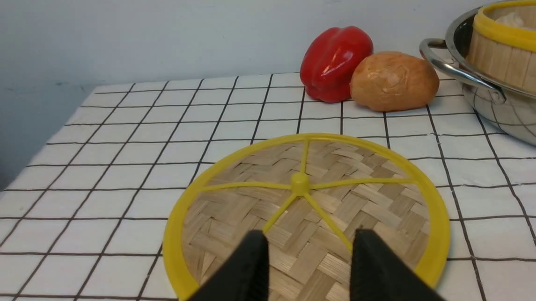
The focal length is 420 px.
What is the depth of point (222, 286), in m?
0.084
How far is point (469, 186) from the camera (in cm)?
35.7
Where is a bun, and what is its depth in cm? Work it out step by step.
Location: (393, 80)
Edge pixels: (350, 81), (439, 81)
Apparent size = 439 - 350 = 89 px
Real size ≈ 9.1 cm
Distance = focal length * real size / apparent size = 420 * 9.1 / 89 = 42.9 cm
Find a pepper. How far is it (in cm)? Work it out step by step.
Location: (335, 61)
Edge pixels: (316, 100), (352, 26)
Apparent size = sqrt((352 - 316)^2 + (100 - 26)^2) = 82 px
Real size ≈ 9.1 cm
Distance = focal length * real size / apparent size = 420 * 9.1 / 82 = 46.6 cm
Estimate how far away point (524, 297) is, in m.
0.270
